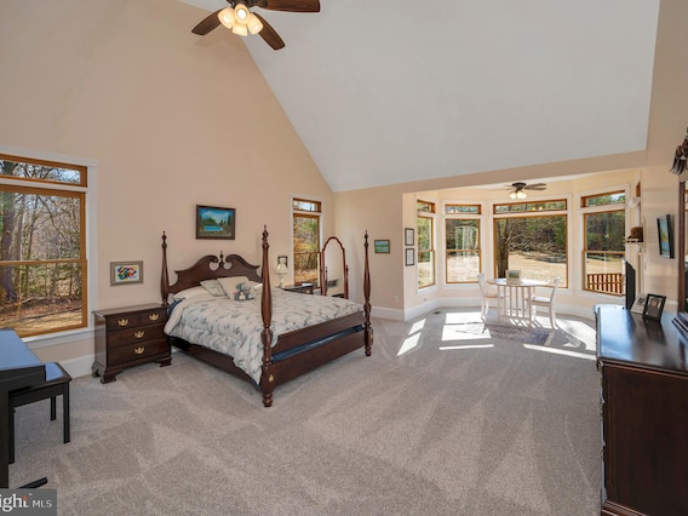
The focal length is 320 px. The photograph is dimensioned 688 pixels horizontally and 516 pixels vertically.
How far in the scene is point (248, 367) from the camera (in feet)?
10.3

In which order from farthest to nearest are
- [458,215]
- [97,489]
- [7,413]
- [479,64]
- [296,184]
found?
[458,215]
[296,184]
[479,64]
[97,489]
[7,413]

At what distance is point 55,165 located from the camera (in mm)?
3821

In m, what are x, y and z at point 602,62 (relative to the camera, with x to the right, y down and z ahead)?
(2.75, -2.07, 3.27)

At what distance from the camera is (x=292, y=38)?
4.65 m

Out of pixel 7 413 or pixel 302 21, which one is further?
pixel 302 21

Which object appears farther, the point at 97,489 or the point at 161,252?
the point at 161,252

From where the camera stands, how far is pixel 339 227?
7129mm

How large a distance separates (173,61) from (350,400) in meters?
5.01

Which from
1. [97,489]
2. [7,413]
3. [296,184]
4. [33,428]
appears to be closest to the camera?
[7,413]

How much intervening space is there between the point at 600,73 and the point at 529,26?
0.97 metres

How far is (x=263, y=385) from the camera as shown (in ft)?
10.1

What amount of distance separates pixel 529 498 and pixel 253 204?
5161 mm

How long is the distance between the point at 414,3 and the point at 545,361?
14.6 feet

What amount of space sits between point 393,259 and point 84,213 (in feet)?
15.5

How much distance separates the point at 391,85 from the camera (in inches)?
179

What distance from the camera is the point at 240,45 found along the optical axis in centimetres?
526

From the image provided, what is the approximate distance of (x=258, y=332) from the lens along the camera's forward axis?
10.5ft

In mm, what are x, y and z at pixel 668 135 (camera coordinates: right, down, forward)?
(2917, -1103, 2738)

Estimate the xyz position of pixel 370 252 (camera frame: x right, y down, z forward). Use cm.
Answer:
(57, -11, 675)

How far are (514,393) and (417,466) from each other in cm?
156

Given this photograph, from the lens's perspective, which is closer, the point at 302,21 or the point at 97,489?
the point at 97,489

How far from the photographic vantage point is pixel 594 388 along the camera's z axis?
3116 mm
